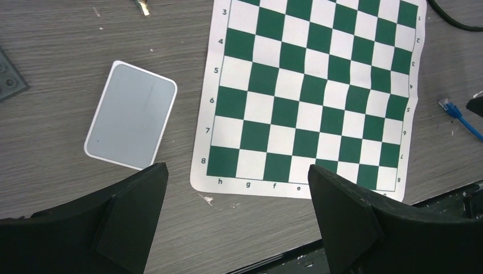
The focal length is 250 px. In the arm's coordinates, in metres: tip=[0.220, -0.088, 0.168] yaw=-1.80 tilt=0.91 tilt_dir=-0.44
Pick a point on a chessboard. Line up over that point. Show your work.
Chessboard: at (309, 93)
Going straight down, the gripper lands at: (203, 153)
Gap right in the image ≈ 0.143 m
Gap up in the image ≈ 0.081 m
Image right, in the arm's axes = (cos(yaw), sin(yaw)) = (cos(-1.80), sin(-1.80)) = (-0.227, -0.974)
Image up, in the arm's axes = (-sin(yaw), cos(yaw)) = (0.974, -0.227)
Move = gap right · image right + gap up · image up = 0.143 · (-0.227, -0.974) + 0.081 · (0.974, -0.227) = (0.046, -0.158) m
New position = tip + move = (0.220, -0.088) + (0.046, -0.158) = (0.266, -0.246) m
Distance to move = √(0.046² + (-0.158)²) = 0.165 m
Lined up before the move (within 0.02 m)? 0.165 ≥ 0.02, so no
